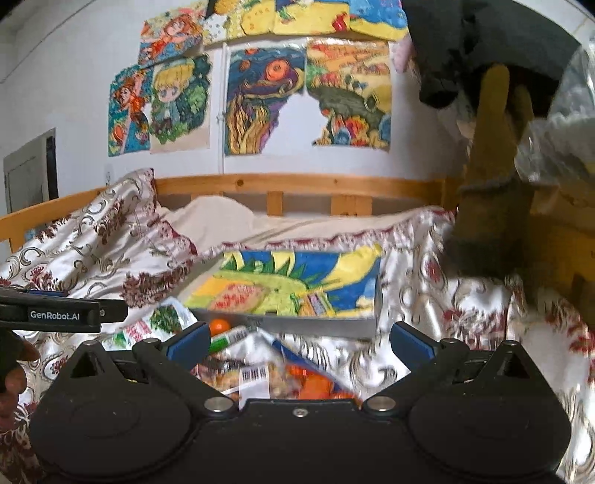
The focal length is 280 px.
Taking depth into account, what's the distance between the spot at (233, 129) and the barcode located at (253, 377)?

77.8 cm

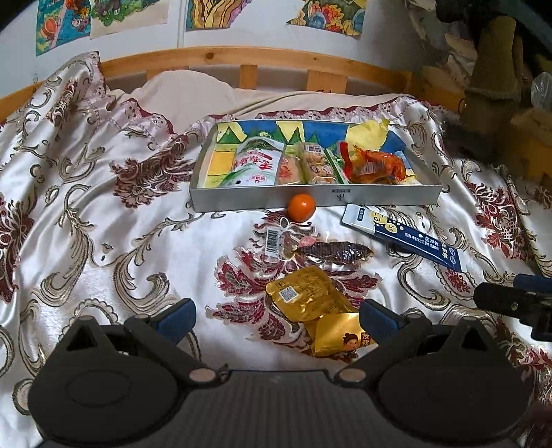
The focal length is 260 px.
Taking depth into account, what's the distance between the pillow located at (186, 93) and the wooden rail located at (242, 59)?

18.3 cm

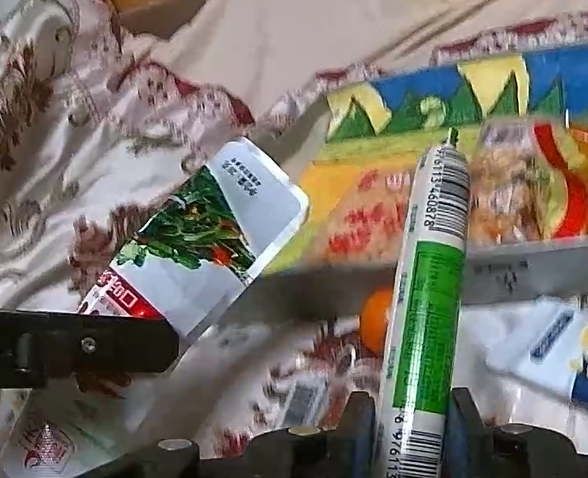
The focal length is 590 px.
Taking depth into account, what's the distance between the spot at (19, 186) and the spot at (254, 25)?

29.8 cm

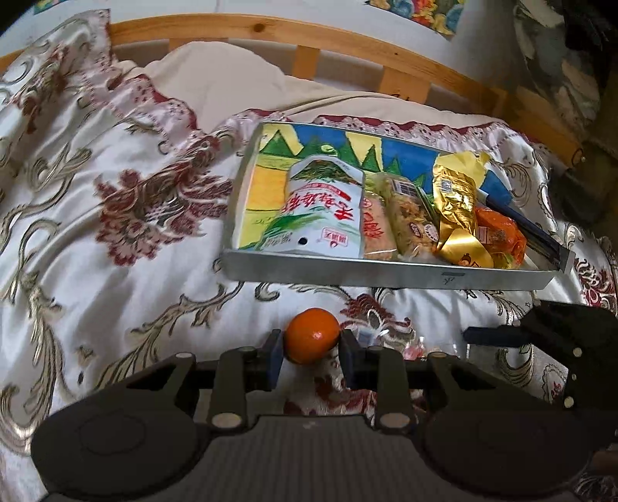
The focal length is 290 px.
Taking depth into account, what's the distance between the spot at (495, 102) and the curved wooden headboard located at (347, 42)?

41.7 cm

